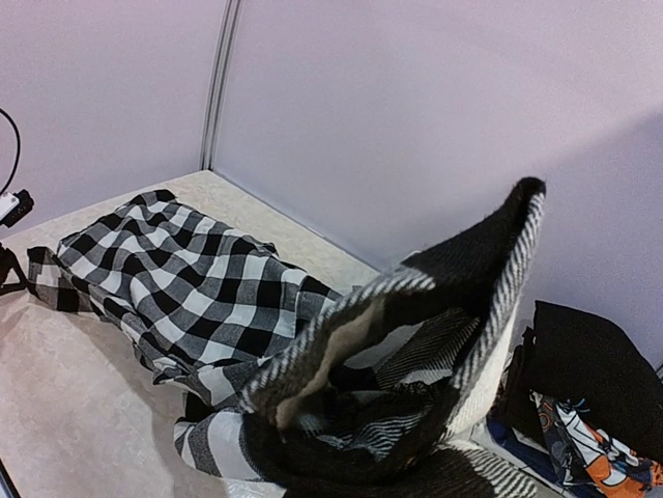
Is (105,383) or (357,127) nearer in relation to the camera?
(105,383)

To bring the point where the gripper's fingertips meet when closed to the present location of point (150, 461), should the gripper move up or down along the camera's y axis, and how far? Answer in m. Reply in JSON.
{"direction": "down", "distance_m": 0.185}

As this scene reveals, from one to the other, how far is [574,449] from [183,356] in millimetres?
512

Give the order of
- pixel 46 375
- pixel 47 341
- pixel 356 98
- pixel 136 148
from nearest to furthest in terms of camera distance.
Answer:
1. pixel 46 375
2. pixel 47 341
3. pixel 356 98
4. pixel 136 148

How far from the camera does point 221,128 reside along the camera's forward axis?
0.87 meters

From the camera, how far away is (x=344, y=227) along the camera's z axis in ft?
2.51

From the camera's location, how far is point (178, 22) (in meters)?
0.63

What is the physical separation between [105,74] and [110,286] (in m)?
0.43

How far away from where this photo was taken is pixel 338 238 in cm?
78.3

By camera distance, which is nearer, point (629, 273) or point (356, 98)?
point (629, 273)

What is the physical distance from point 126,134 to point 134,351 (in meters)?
0.52

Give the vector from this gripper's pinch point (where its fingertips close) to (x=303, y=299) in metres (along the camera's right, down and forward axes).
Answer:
(-0.042, 0.016, 0.376)

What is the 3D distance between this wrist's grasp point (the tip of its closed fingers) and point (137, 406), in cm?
38.3

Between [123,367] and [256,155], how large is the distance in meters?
0.59

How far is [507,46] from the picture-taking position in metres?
0.46

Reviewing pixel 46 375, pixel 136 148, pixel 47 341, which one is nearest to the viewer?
pixel 46 375

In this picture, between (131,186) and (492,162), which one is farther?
(131,186)

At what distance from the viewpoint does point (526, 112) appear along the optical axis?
48.7 centimetres

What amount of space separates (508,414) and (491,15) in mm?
594

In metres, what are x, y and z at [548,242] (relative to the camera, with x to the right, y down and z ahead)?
(0.374, -0.010, 0.537)

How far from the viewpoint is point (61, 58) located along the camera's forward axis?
455mm

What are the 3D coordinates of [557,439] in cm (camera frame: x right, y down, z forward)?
(26.7, 22.7, 31.9)

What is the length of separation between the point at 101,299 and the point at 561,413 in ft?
2.00

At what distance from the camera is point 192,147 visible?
0.88 metres

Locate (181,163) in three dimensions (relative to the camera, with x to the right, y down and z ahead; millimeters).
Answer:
(-406, -226, 872)

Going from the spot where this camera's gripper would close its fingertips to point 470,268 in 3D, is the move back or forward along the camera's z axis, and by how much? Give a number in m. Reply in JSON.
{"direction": "back", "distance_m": 0.026}

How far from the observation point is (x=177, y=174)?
878 mm
